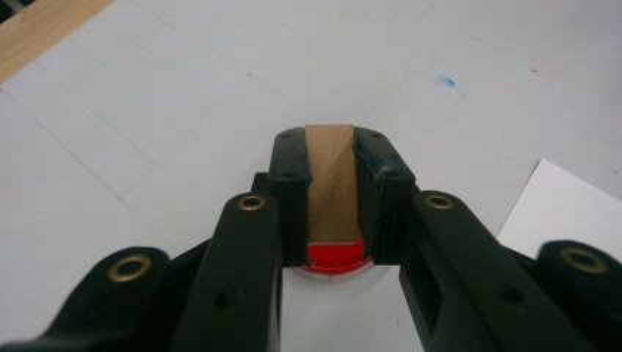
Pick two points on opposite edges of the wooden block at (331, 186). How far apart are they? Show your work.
True size: about 3.7 cm
Endpoints: (329, 126), (334, 241)
Size in pixels = sqrt((334 - 329)^2 + (241 - 126)^2) = 115 px
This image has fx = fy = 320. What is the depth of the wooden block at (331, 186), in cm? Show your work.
Distance = focal length * true size / size in pixels = 320 * 3.7 / 115 = 10.3 cm
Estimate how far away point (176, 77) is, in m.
0.235
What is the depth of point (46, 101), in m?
0.233
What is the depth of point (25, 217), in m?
0.197
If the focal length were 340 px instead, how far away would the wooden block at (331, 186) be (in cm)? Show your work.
Distance = focal length * true size / size in pixels = 340 * 3.7 / 115 = 10.9 cm
